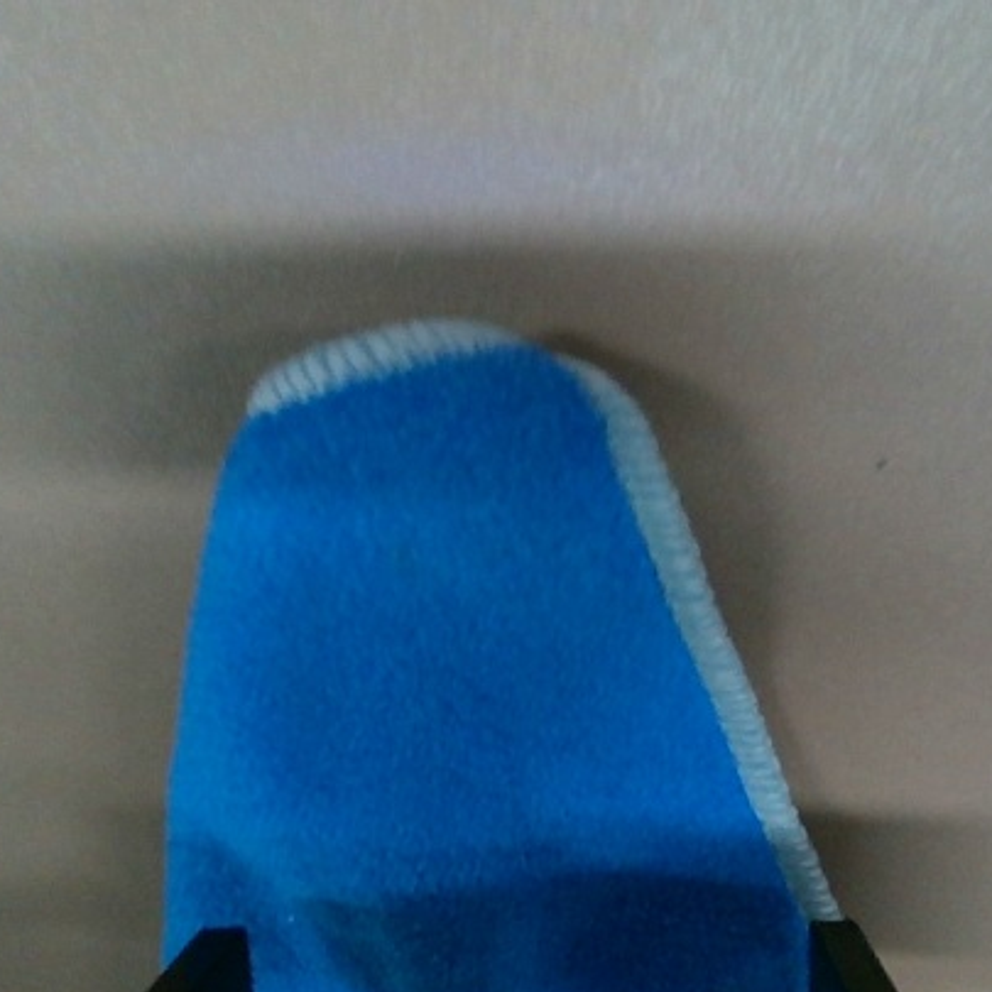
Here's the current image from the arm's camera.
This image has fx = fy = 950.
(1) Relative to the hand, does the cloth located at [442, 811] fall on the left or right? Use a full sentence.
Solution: The cloth located at [442, 811] lies to the gripper's left.
